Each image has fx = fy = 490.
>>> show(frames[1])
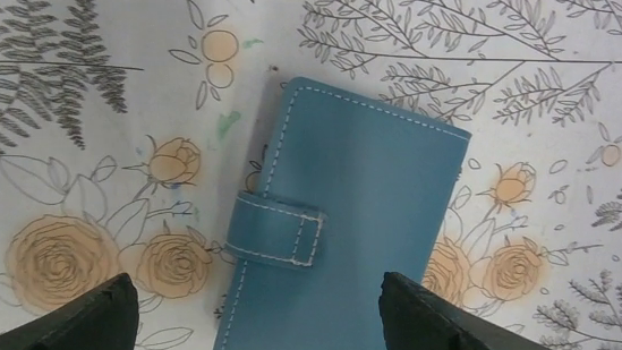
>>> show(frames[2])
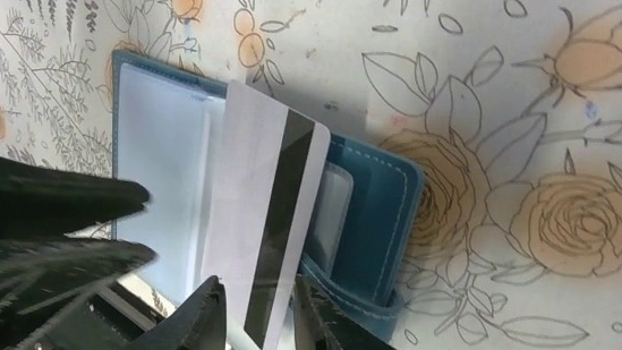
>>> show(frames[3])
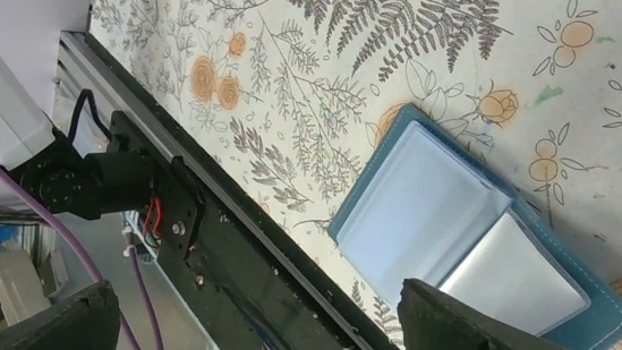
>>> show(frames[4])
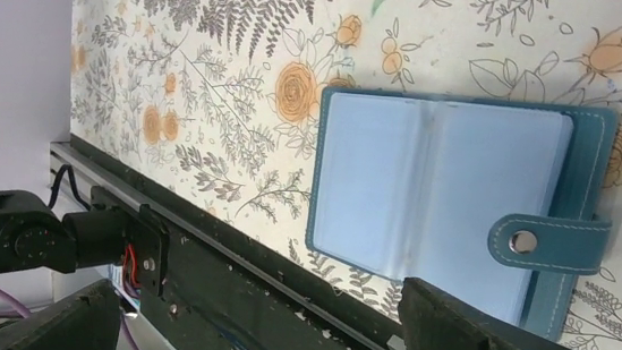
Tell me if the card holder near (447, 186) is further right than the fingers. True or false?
True
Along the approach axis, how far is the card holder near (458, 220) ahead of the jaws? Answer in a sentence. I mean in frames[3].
The remaining forward travel before the fingers are even with the card holder near (458, 220) is 3.3 inches.
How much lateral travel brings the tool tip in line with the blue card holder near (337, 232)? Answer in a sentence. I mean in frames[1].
For the fingers to line up with the blue card holder near (337, 232), the hand should shift 1.1 inches right.
